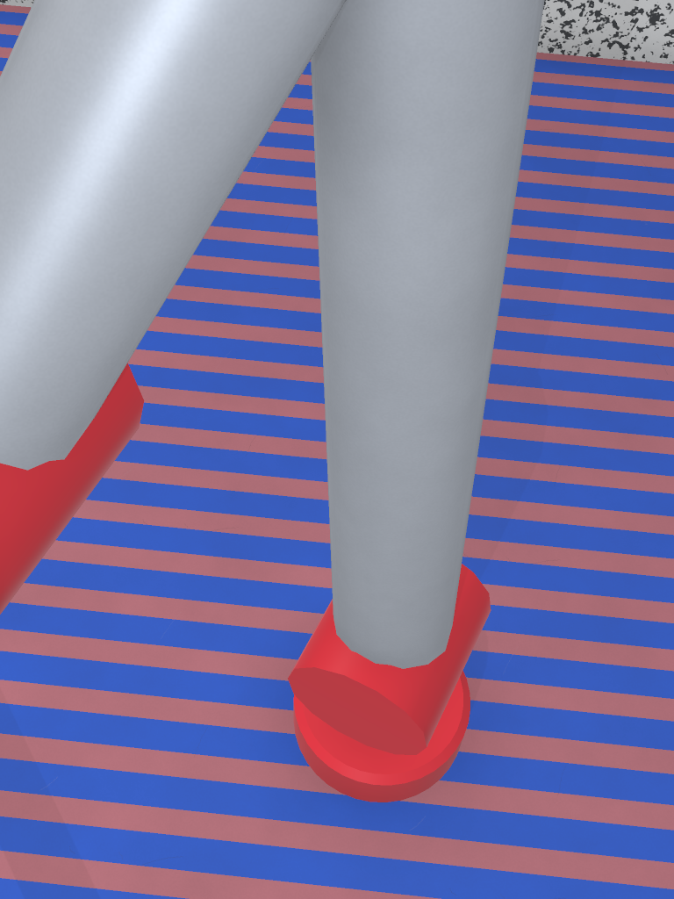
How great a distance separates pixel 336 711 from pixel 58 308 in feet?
1.028

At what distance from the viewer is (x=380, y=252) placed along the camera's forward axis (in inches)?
11.07

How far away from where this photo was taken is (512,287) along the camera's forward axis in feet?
2.514

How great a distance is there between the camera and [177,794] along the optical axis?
568mm

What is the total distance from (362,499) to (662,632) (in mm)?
313

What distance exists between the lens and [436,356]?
12.30 inches

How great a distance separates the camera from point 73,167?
0.713 feet

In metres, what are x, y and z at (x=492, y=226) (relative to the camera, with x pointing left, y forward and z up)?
(-0.039, 0.283, 0.055)

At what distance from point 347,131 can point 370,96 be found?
13 millimetres

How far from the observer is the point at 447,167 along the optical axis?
0.258 m

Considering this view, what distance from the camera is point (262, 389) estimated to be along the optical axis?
2.334 feet

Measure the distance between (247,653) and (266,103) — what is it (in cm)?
43.0

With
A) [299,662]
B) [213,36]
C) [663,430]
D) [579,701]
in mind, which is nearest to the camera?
[213,36]

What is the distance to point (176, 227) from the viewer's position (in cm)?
23.2

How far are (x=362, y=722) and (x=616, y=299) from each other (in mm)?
385

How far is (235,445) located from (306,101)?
321 mm

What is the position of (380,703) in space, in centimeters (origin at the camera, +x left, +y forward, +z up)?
(-1.8, 47.5, -10.6)

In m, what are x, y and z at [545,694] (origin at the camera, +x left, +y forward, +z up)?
(-0.111, 0.604, -0.130)

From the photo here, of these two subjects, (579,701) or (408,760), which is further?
(579,701)

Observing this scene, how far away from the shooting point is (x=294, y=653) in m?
0.612

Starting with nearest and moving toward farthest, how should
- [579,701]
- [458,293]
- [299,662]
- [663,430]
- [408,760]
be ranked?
[458,293], [299,662], [408,760], [579,701], [663,430]

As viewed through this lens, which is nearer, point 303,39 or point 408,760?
point 303,39
